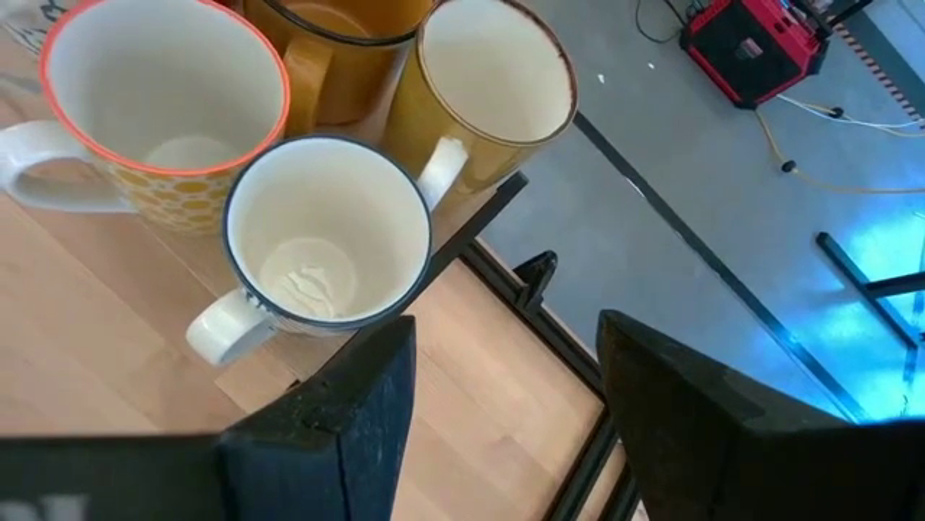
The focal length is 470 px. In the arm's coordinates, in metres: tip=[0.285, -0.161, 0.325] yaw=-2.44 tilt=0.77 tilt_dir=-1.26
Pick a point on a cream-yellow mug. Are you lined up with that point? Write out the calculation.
Cream-yellow mug: at (492, 73)
Where the gripper would land, going straight down: (340, 402)
Offset right in the picture ≈ 0.034 m
Offset up in the picture ≈ 0.156 m
Picture right, in the arm's axes = (cos(yaw), sin(yaw)) = (cos(-2.44), sin(-2.44)) = (-0.764, -0.645)
Picture up, in the arm's axes = (-sin(yaw), cos(yaw)) = (0.645, -0.764)
Move = offset right × picture right + offset up × picture up = 0.034 × (-0.764, -0.645) + 0.156 × (0.645, -0.764) = (0.075, -0.141) m
Goal = tip + move = (0.285, -0.161) + (0.075, -0.141) = (0.360, -0.302) m
Length of the move = √(0.075² + (-0.141)²) = 0.160 m
Lined up (within 0.02 m)? 0.160 ≥ 0.02, so no
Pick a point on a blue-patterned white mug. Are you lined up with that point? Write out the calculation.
Blue-patterned white mug: at (331, 238)
Where the gripper would land, going straight down: (340, 402)
Offset right in the picture ≈ -0.034 m
Offset up in the picture ≈ 0.076 m
Picture right, in the arm's axes = (cos(yaw), sin(yaw)) = (cos(-2.44), sin(-2.44)) = (-0.764, -0.645)
Picture up, in the arm's axes = (-sin(yaw), cos(yaw)) = (0.645, -0.764)
Move = offset right × picture right + offset up × picture up = -0.034 × (-0.764, -0.645) + 0.076 × (0.645, -0.764) = (0.075, -0.036) m
Goal = tip + move = (0.285, -0.161) + (0.075, -0.036) = (0.360, -0.197) m
Length of the move = √(0.075² + (-0.036)²) = 0.083 m
Lined up (within 0.02 m)? 0.083 ≥ 0.02, so no
